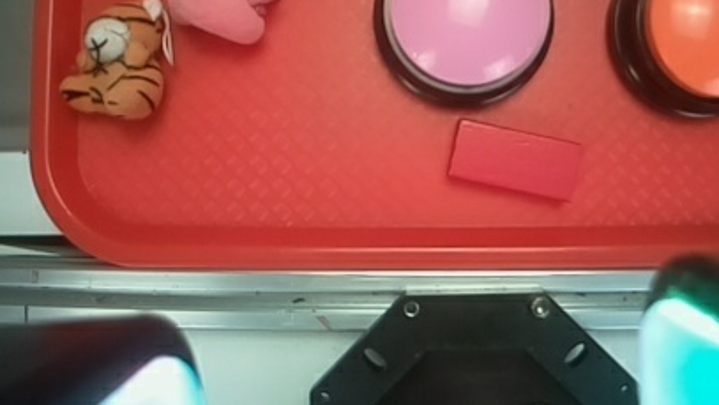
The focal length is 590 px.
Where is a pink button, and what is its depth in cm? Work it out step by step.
Pixel: (465, 9)
Opposite edges: (382, 11), (552, 11)
Size in the image = 552 − 382 = 170 px
Actual size ≈ 7.7 cm
Depth = focal length × actual size / size in the image = 590 × 7.7 / 170 = 26.7 cm
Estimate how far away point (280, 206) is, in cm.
28.6
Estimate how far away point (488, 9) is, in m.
0.262
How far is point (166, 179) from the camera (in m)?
0.286
